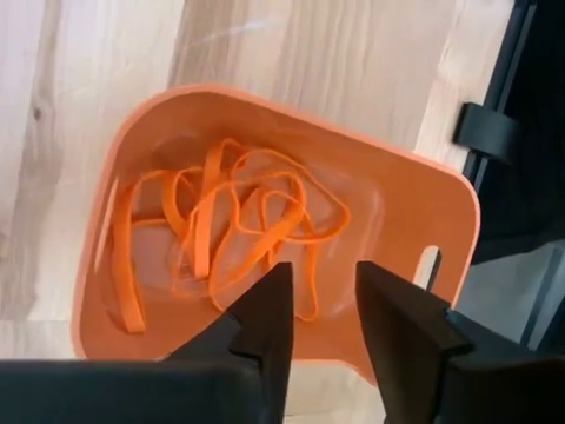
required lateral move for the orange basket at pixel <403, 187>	right
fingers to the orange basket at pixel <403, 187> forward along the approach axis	8.8 cm
